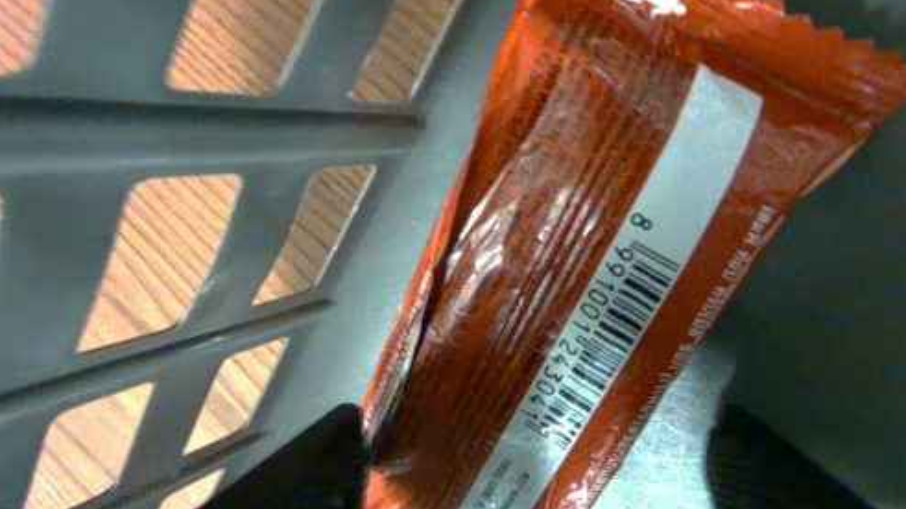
Query: which way to nudge the arm for the glossy orange-red packet, left or right
Result: right
Query: Does the robot need to move its hand up or down, as its camera sees things, to point at the glossy orange-red packet?
Result: up
